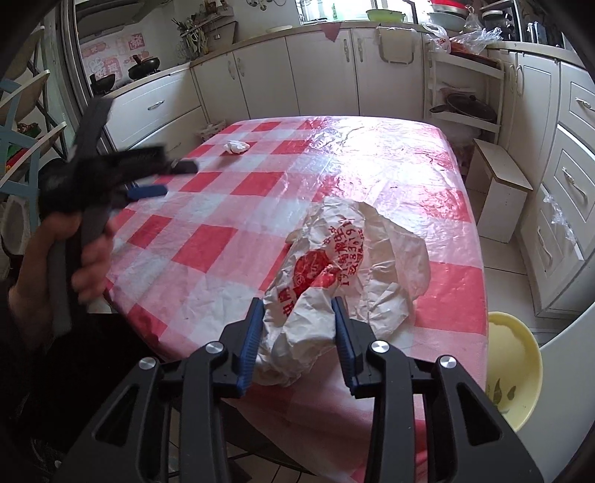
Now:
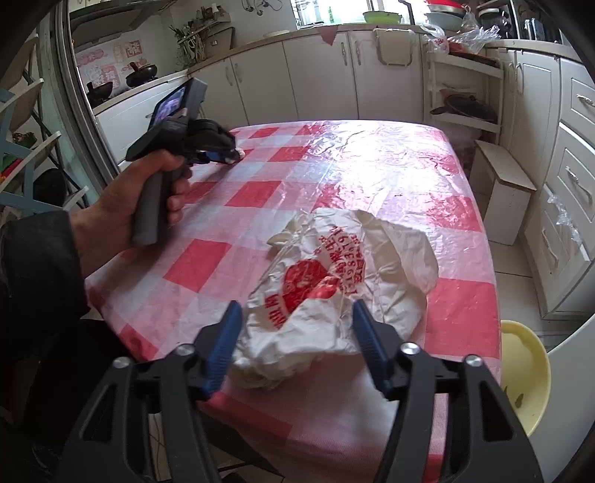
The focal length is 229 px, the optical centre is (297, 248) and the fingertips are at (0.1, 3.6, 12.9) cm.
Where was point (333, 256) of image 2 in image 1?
[337, 246]
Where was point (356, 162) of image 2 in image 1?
[355, 156]
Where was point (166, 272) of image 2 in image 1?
[174, 255]
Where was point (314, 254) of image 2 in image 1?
[322, 244]
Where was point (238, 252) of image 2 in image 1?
[244, 236]
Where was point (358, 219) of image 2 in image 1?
[361, 212]
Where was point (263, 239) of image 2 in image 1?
[267, 224]
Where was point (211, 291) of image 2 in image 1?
[218, 271]
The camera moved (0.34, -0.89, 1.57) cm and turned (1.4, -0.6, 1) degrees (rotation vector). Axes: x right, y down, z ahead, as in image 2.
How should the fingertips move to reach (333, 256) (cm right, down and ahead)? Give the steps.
Same point in image 1: (337, 246)
Lens distortion: small
With the camera's turn undone = (337, 246) rotated by (-1.4, 0.6, -1) degrees = (339, 251)
Parallax in x = 339 - 333 = 6 px, too small to triangulate
Depth ~ 12.2 cm
Right of the camera = (x - centre x) * depth / focal length = (333 - 297) * 12.2 / 229 = 1.9 cm
Down from the camera = (y - centre y) * depth / focal length = (256 - 248) * 12.2 / 229 = 0.4 cm
Offset = (right, down, depth) - fingertips = (1.9, 0.4, 12.2) - (0.1, 3.6, 12.9) = (1.8, -3.2, -0.7) cm
Between the fingers? no
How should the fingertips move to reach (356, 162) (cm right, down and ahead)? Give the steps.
Same point in image 1: (355, 156)
Lens distortion: small
With the camera's turn undone = (355, 156) rotated by (-1.4, 0.6, -1) degrees = (355, 161)
Parallax in x = 355 - 356 = -1 px, too small to triangulate
Depth ~ 27.4 cm
Right of the camera ~ 7.7 cm
Down from the camera ~ -11.2 cm
Offset = (right, down, depth) - fingertips = (7.7, -11.2, 27.4) - (0.1, 3.6, 12.9) = (7.6, -14.8, 14.5) cm
Between the fingers? no
